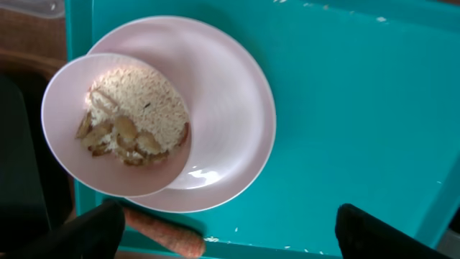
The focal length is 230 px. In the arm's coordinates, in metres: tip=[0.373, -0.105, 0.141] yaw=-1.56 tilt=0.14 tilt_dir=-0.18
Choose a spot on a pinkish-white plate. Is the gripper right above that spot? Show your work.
Pinkish-white plate: pixel (211, 69)
Spot straight below the gripper: (225, 120)
Error right in the image ≈ -0.013 m
Error up in the image ≈ 0.049 m
Image right, in the arm's axes = (cos(yaw), sin(yaw)) = (cos(-1.56), sin(-1.56)) = (0.011, -1.000)
Image up, in the arm's axes = (-sin(yaw), cos(yaw)) = (1.000, 0.011)
Move = error right × image right + error up × image up = -0.013 × (0.011, -1.000) + 0.049 × (1.000, 0.011) = (0.049, 0.014) m
Goal = tip + move = (0.373, -0.105) + (0.049, 0.014) = (0.422, -0.091) m
Distance to move = √(0.049² + 0.014²) = 0.051 m
Lined up (within 0.02 m)? 0.051 ≥ 0.02, so no
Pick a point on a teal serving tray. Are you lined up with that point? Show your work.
Teal serving tray: pixel (356, 57)
Spot straight below the gripper: (225, 120)
Error right in the image ≈ 0.123 m
Error up in the image ≈ 0.061 m
Image right, in the arm's axes = (cos(yaw), sin(yaw)) = (cos(-1.56), sin(-1.56)) = (0.011, -1.000)
Image up, in the arm's axes = (-sin(yaw), cos(yaw)) = (1.000, 0.011)
Move = error right × image right + error up × image up = 0.123 × (0.011, -1.000) + 0.061 × (1.000, 0.011) = (0.062, -0.122) m
Goal = tip + move = (0.373, -0.105) + (0.062, -0.122) = (0.435, -0.227) m
Distance to move = √(0.062² + (-0.122)²) = 0.137 m
Lined up (within 0.02 m)? 0.137 ≥ 0.02, so no
